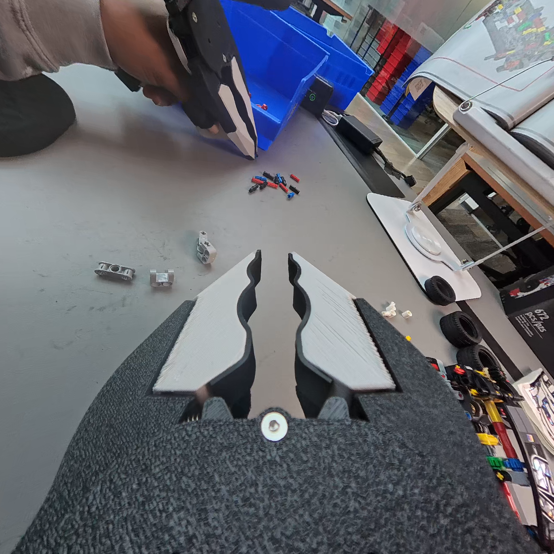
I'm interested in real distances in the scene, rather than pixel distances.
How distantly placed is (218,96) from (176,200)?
0.11 m

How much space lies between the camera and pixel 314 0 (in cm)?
237.6

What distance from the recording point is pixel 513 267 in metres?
2.61

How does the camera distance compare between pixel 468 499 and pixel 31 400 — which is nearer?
pixel 468 499

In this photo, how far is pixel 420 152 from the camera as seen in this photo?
11.229ft

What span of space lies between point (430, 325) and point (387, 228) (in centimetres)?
16.7

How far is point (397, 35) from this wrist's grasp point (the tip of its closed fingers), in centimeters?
571.7

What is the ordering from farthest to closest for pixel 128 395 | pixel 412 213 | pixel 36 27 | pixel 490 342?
pixel 412 213, pixel 490 342, pixel 36 27, pixel 128 395

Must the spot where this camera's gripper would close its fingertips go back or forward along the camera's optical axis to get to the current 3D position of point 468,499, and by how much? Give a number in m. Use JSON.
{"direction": "back", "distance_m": 0.111}

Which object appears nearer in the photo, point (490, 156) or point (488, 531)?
point (488, 531)

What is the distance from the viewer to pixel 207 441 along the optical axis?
0.05m

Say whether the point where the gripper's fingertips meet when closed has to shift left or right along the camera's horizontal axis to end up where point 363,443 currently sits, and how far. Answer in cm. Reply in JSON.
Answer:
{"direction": "right", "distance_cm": 1.8}

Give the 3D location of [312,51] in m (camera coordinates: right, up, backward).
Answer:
(0.069, 0.443, -0.456)

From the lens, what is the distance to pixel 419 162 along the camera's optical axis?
344.4 cm

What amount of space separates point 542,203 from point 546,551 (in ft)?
1.02

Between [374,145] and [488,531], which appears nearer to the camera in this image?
[488,531]

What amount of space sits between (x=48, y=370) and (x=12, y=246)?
90 mm

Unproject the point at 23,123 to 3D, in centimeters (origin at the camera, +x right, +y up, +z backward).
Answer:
(-20.5, 12.4, -18.7)

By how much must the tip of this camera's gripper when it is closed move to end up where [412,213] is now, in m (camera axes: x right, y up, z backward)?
(0.260, 0.108, -0.293)

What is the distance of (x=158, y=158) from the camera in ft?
0.84

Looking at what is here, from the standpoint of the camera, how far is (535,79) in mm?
253

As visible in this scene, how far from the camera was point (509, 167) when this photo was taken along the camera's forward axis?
0.899ft

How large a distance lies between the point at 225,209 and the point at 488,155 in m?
0.33

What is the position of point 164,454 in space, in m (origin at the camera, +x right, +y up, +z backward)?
(-0.023, -0.036, -0.047)

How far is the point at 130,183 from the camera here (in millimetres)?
222

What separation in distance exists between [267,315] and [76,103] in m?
0.30

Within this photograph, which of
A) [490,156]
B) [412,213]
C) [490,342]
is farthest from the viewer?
[412,213]
